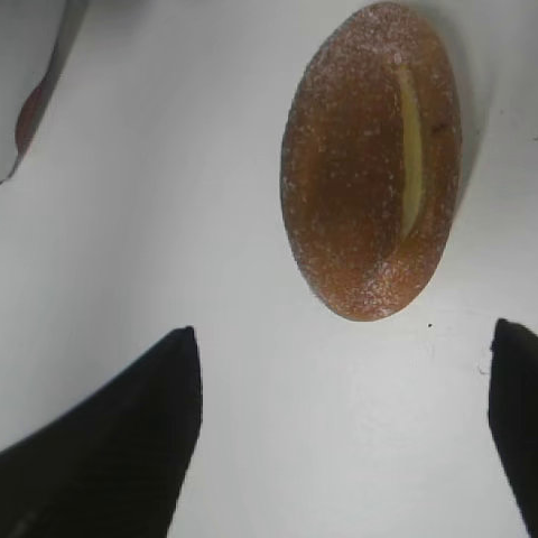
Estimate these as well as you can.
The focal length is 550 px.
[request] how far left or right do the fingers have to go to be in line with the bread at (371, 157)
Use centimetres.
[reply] right by 1.0
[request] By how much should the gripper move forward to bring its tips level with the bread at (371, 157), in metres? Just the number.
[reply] 0.069
